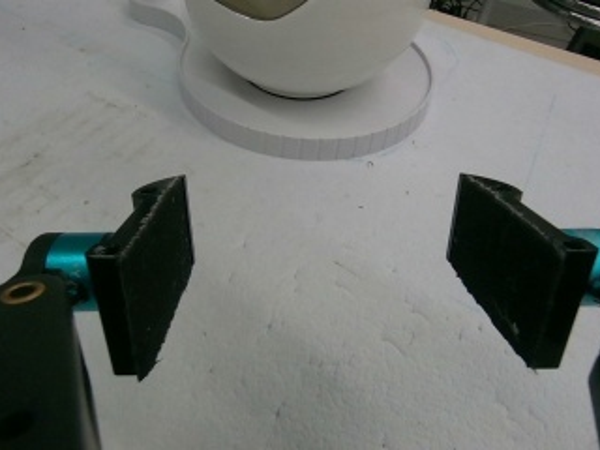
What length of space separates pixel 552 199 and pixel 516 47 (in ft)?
0.60

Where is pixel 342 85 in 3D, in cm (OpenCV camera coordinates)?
(2.3, -7.6, 22.1)

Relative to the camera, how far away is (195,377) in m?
0.15

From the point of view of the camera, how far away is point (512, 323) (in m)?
0.09

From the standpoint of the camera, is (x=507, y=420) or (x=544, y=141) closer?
(x=507, y=420)

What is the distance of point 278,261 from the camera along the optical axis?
18.3cm

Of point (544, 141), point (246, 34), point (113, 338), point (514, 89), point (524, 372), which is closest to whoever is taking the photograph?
point (113, 338)

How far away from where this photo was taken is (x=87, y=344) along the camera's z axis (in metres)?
0.15

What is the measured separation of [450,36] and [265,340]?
298 mm

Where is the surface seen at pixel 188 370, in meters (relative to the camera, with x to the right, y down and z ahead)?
(-0.041, 0.054, 0.150)

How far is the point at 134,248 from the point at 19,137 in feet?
0.66

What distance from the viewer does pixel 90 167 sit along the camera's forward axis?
21.1cm

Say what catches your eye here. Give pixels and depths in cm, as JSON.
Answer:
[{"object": "bowl", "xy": [304, 45], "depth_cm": 18.9}]

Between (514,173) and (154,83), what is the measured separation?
22.8cm

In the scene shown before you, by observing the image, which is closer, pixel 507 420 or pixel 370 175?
pixel 507 420

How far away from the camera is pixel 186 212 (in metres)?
0.11

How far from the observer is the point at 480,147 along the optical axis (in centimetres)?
24.6

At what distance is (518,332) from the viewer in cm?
8.6
